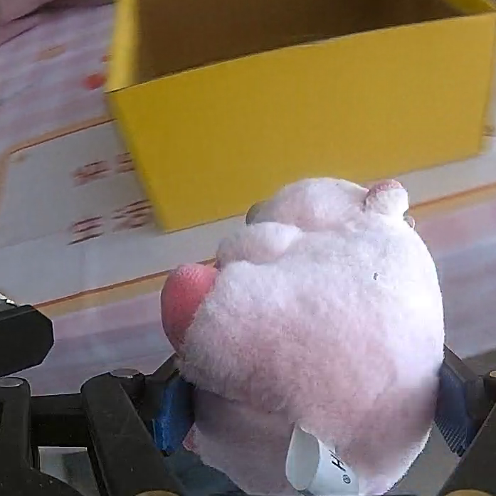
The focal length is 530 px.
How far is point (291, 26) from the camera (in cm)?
49.0
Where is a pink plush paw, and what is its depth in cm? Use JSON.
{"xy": [185, 290], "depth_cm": 10.2}
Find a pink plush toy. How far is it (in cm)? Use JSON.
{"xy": [315, 319], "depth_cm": 9.8}
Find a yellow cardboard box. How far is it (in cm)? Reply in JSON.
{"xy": [331, 53], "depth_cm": 28.5}
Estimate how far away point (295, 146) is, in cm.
33.0
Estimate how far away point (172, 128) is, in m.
0.293
